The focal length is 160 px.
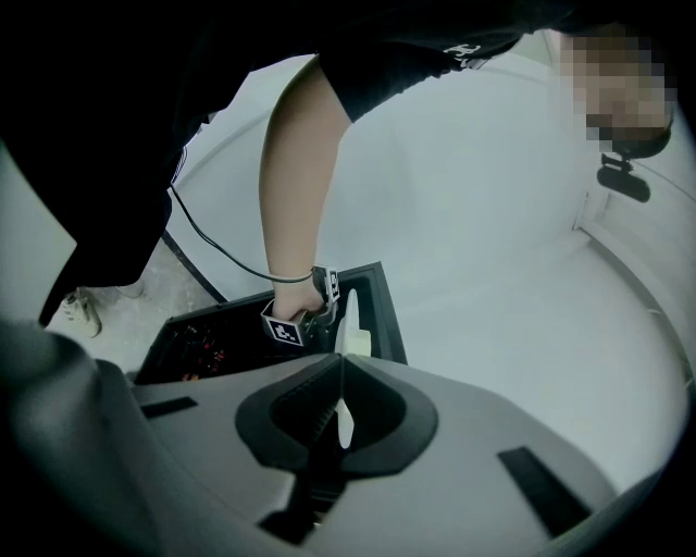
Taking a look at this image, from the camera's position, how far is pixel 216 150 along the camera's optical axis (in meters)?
0.408

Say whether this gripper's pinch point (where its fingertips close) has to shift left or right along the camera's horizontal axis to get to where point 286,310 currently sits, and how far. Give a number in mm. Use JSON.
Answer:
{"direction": "left", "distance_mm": 81}

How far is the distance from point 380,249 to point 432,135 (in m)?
0.477

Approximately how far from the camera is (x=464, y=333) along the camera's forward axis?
2.078 feet

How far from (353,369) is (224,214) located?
0.791 m

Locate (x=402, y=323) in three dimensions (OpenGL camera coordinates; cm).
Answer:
(27.7, -24.0, -79.0)

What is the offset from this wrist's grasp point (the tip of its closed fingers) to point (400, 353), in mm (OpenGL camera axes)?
(79, -52, -100)

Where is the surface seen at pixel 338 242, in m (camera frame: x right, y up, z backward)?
(-0.038, 0.140, -0.666)

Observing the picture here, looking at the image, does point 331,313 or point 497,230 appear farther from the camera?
point 497,230

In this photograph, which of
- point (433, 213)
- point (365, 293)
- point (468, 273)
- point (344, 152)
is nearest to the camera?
point (365, 293)

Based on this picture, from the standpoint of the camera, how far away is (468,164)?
18.27 inches

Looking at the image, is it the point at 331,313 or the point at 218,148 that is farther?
the point at 218,148

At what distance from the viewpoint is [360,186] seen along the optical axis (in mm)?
534

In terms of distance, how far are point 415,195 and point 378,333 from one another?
53.7 centimetres

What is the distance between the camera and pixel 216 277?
837 millimetres

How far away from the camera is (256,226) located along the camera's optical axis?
2.036 feet

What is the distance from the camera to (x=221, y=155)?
42.1 cm

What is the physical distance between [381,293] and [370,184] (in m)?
0.424

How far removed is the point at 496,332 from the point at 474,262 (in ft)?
1.184

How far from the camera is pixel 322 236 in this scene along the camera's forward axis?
0.651m

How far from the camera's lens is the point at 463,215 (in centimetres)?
59.0

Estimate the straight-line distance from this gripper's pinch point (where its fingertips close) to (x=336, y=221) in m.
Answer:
0.572

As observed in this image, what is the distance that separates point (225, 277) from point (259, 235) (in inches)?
16.79

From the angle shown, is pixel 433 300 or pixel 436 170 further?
pixel 433 300

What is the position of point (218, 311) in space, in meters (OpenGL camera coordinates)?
(-0.414, -0.113, -0.437)

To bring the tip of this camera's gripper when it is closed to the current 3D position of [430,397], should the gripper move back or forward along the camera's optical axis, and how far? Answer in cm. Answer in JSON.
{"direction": "back", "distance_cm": 5.2}

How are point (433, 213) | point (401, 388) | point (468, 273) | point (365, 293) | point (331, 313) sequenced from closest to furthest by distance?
point (401, 388) < point (331, 313) < point (365, 293) < point (433, 213) < point (468, 273)
